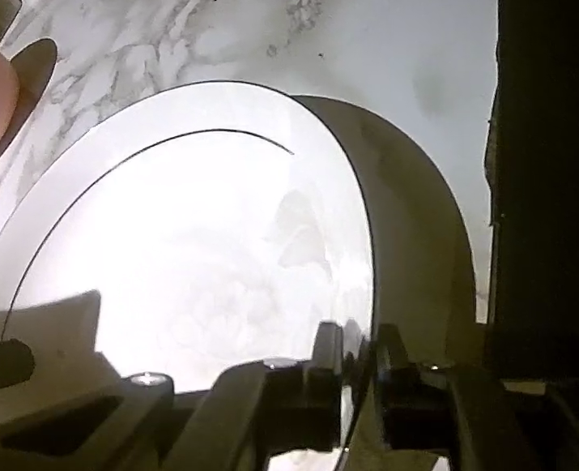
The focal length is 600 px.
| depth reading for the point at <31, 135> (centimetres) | 37.3 |
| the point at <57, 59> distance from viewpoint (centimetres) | 40.6 |
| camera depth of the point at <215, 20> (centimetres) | 31.6 |
